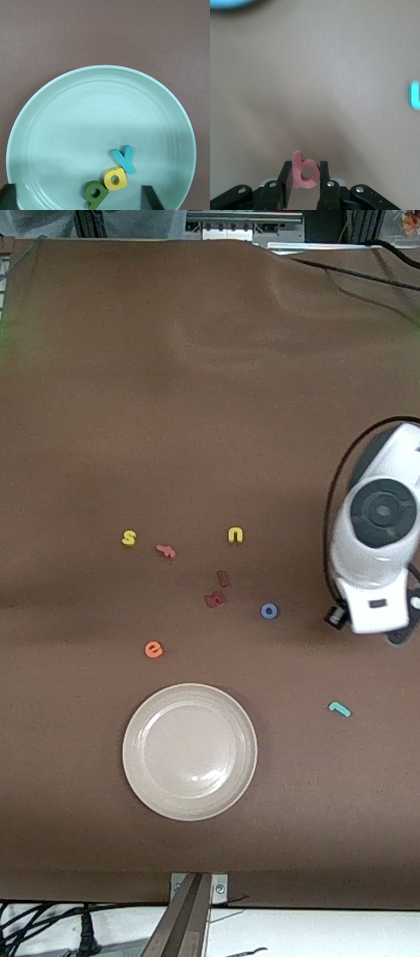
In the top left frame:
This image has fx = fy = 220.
Operator: Check whether the green plate at pixel (83, 117) sits less than 50 millimeters away from the jaw tips. Reply YES or NO.
Robot: NO
